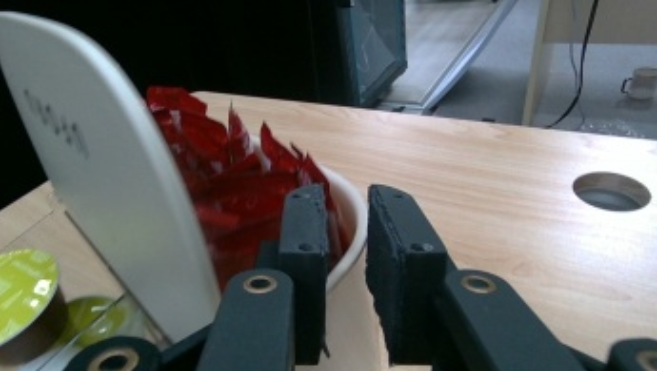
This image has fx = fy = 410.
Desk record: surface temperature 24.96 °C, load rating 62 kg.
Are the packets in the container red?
Yes, the packets in the container are red.

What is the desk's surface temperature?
24.96 °C

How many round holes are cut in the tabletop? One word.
One

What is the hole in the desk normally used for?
It is normally used for passing cables through the desk.

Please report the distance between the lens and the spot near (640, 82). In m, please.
1.57 m

